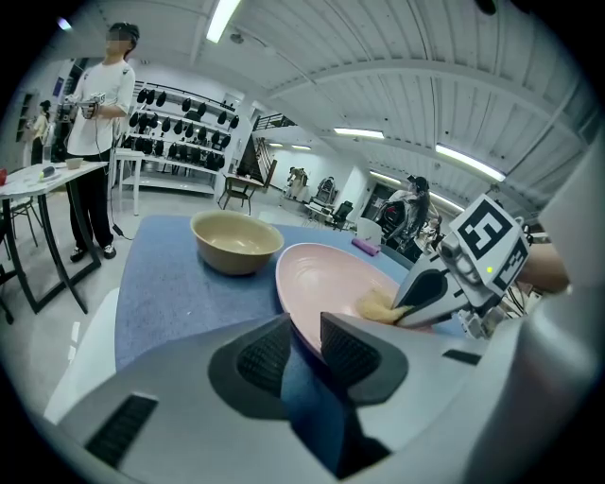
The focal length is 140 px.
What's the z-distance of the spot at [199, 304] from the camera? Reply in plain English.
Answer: The z-distance from the camera to the spot at [199, 304] is 4.3in.
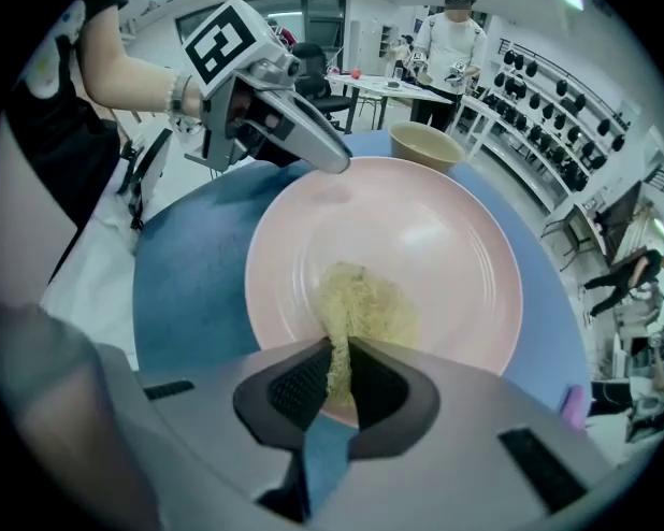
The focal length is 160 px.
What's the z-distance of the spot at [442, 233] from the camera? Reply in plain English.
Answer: The z-distance from the camera to the spot at [442, 233] is 6.0in.
